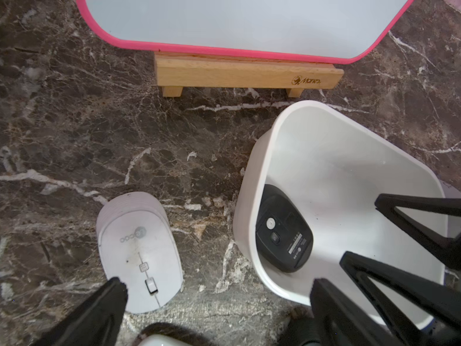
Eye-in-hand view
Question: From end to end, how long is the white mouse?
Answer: 97 mm

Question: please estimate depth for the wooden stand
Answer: 155 mm

